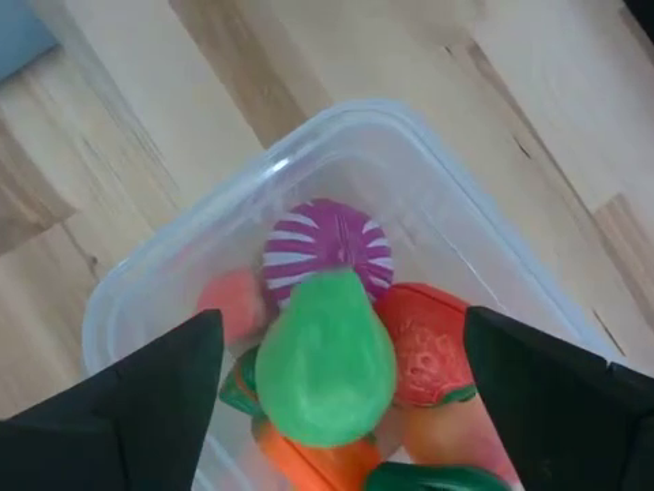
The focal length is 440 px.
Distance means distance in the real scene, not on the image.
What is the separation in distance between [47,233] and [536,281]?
24.1 cm

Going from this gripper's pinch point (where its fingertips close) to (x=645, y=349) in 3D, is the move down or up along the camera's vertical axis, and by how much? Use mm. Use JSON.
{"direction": "down", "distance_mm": 36}

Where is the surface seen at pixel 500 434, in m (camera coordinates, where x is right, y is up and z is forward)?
(0.036, -0.039, 0.092)

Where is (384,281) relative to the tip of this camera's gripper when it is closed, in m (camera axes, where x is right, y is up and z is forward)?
(0.017, 0.005, 0.059)

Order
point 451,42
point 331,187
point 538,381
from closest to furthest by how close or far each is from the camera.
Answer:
point 538,381, point 331,187, point 451,42

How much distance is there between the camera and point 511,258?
0.771 feet

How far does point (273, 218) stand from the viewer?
0.695 feet

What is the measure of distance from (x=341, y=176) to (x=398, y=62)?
0.07 meters

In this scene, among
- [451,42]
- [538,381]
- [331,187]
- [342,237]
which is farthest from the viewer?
[451,42]

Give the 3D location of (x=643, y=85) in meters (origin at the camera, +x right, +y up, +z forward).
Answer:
(0.181, 0.092, 0.262)

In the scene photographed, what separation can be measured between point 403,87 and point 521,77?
6.8 centimetres

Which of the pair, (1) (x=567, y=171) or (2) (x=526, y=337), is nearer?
(2) (x=526, y=337)

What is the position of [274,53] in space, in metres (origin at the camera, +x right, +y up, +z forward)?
(-0.027, 0.098, 0.224)

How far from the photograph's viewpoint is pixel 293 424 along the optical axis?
134 mm

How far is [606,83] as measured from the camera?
0.26 meters

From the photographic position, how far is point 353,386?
13.3cm

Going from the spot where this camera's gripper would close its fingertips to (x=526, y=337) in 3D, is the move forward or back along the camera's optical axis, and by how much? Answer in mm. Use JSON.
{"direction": "back", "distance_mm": 23}

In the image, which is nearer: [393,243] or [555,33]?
[393,243]

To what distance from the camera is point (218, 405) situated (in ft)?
0.66

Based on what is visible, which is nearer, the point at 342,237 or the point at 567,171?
the point at 342,237

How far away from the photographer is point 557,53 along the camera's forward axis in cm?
25.5

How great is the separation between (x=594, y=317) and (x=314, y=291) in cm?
17.9

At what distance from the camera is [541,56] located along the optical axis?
0.828 ft

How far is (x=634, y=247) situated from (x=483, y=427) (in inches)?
6.22

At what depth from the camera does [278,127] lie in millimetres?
220

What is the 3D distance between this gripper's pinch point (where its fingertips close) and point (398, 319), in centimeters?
5.4

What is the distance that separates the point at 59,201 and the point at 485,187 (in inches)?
8.30
